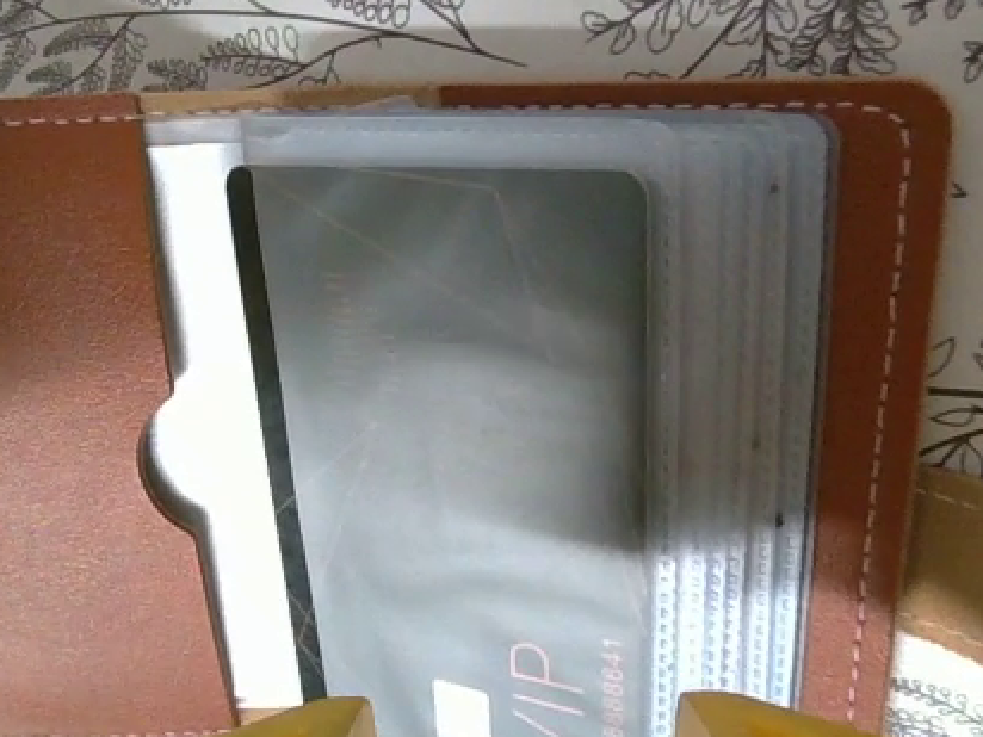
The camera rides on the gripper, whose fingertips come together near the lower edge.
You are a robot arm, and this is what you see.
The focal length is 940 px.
gripper axis vs the thin credit card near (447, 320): inside 0.045m?
Options: No | Yes
Yes
How much further along its pointing direction must the tool tip go to reach the level of the thin credit card?
Options: 0.104m | 0.059m | 0.033m
0.033m
